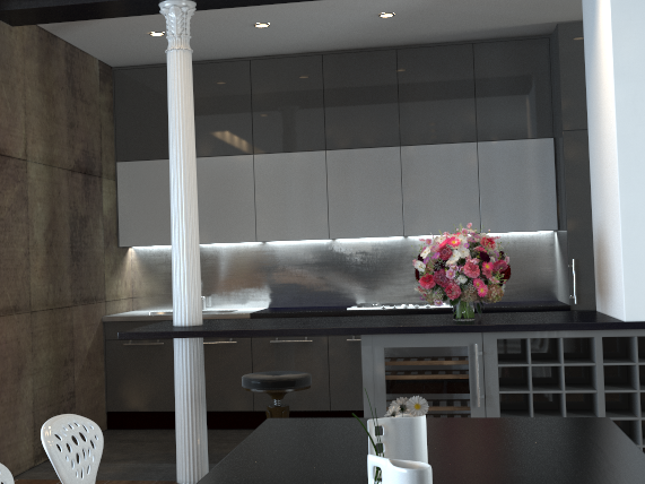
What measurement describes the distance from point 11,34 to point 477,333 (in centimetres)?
352

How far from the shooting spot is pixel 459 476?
266 cm

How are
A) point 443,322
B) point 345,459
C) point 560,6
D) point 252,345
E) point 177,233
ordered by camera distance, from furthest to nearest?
point 252,345
point 560,6
point 177,233
point 443,322
point 345,459

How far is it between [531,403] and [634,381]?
544mm

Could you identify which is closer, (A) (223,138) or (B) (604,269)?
(B) (604,269)

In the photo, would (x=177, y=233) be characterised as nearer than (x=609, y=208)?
No

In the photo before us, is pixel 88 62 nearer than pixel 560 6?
No

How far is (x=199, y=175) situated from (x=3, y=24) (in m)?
2.40

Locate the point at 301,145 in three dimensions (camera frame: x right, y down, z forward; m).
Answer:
(-0.18, -0.79, 8.17)

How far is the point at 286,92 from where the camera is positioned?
26.9 feet

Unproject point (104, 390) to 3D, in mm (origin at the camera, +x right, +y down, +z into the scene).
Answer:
(-1739, 1186, 7904)

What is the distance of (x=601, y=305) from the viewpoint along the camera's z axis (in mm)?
6019

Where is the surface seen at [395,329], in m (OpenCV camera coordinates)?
(0.39, 0.47, 5.39)

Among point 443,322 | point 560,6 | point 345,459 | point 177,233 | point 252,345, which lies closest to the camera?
point 345,459

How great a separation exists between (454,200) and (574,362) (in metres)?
2.82

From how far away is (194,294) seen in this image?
5966 millimetres

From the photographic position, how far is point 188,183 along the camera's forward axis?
5974mm

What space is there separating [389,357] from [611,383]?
121 cm

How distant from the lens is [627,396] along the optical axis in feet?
18.3

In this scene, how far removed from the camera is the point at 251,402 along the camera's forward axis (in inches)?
306

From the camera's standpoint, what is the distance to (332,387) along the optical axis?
7697 millimetres

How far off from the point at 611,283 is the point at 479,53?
296cm

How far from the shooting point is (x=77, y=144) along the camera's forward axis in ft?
24.6
